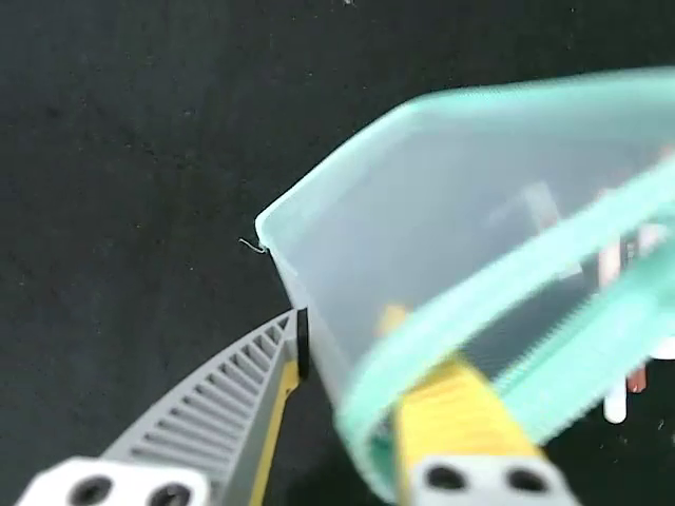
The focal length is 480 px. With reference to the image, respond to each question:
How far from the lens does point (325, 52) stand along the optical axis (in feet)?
0.975

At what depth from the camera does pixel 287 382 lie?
0.109 metres

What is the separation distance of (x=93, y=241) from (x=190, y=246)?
57mm

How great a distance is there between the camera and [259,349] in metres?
0.110

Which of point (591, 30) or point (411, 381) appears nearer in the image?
point (411, 381)

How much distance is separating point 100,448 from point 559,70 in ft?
1.194

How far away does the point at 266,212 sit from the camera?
29.2cm

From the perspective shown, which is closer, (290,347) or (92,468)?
(92,468)

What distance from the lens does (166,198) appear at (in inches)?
11.35

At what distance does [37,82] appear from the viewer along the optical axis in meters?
0.287

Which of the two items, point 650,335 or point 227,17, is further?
point 227,17

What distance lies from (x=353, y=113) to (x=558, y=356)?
218 mm

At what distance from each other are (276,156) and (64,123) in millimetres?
127

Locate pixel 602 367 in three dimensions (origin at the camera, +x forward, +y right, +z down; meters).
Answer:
(0.111, 0.064, 0.028)

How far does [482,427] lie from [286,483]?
0.785 ft

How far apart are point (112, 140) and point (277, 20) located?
12.4cm

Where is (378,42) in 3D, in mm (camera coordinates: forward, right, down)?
(299, 32, -127)

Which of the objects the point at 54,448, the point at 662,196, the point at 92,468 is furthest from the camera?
the point at 54,448

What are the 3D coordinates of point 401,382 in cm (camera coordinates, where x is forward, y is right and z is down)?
(9.7, 1.5, 2.7)

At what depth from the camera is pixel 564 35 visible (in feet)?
1.005

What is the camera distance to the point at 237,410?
0.092 metres

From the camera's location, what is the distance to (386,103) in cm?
29.8

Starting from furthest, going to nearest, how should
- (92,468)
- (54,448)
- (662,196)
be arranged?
(54,448) → (662,196) → (92,468)
